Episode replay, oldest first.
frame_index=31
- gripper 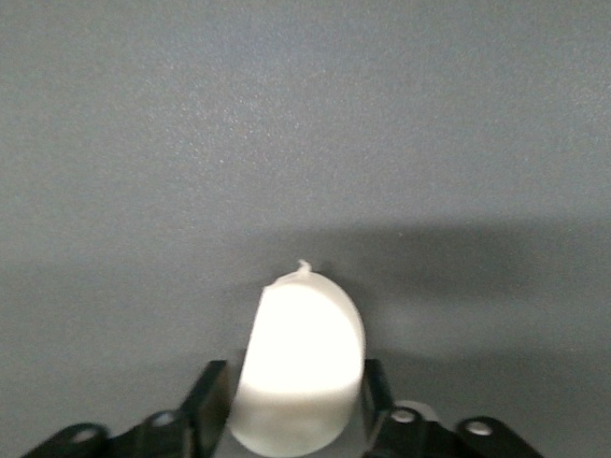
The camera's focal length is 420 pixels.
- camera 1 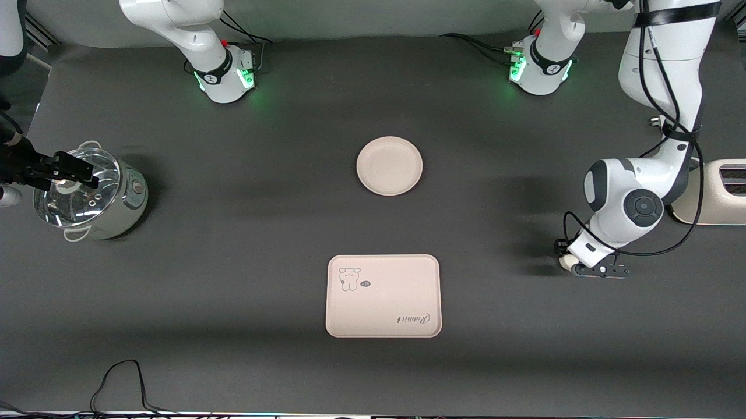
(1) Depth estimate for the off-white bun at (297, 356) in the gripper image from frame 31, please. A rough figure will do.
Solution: 0.14 m
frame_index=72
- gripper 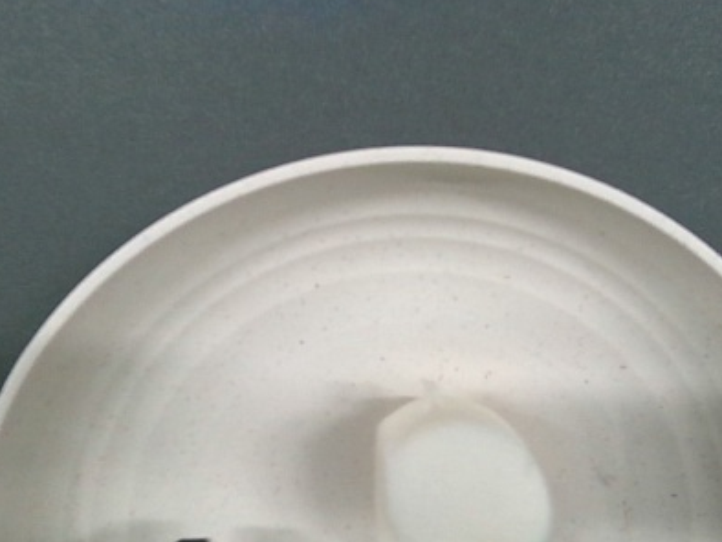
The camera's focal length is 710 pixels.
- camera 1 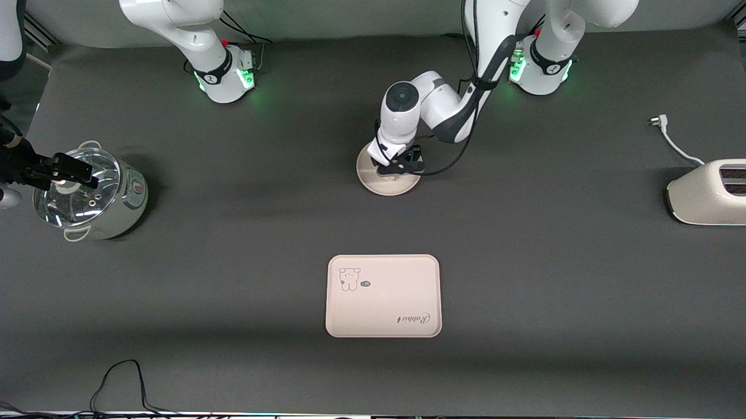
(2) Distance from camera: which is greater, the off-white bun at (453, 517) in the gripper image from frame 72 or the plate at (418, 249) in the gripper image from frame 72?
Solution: the plate
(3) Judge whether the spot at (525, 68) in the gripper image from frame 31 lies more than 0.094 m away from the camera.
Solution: yes
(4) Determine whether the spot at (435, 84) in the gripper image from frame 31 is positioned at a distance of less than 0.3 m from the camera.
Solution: yes
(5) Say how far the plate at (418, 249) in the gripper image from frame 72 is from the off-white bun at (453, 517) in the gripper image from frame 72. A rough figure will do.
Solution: 0.06 m
